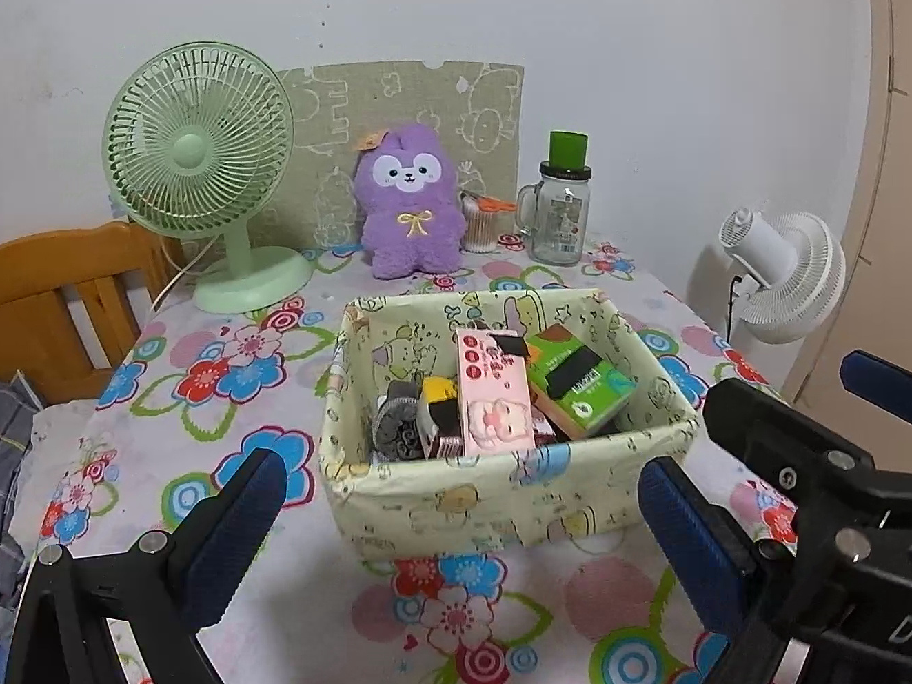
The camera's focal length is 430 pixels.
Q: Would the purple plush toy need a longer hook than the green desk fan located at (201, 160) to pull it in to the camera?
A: yes
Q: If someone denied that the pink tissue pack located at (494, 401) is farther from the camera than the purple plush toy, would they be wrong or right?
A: right
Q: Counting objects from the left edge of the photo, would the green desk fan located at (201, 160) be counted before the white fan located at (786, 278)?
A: yes
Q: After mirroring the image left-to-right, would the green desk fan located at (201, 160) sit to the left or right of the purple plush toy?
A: right
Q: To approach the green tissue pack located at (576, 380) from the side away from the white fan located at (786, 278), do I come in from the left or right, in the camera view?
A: left
